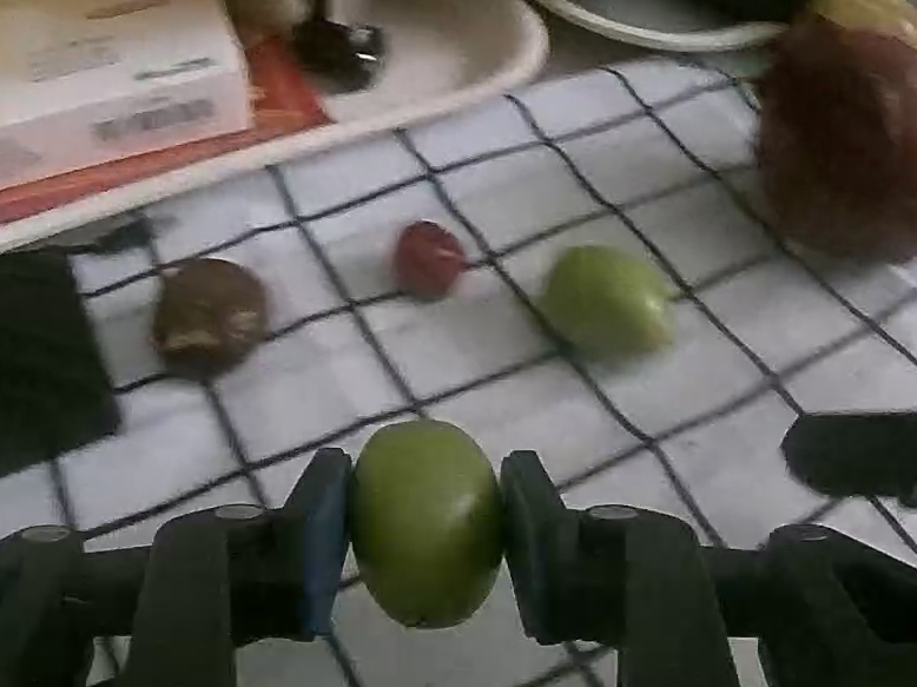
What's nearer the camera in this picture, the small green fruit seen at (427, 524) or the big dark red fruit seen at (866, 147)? The small green fruit.
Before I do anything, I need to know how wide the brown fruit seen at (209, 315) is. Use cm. About 3.1 cm.
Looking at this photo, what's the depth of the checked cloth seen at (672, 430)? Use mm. About 222 mm.
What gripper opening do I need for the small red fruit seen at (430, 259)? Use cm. About 2.3 cm.
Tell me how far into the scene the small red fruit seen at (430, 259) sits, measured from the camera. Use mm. About 247 mm.
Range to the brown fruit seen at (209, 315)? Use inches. About 8.8 in.
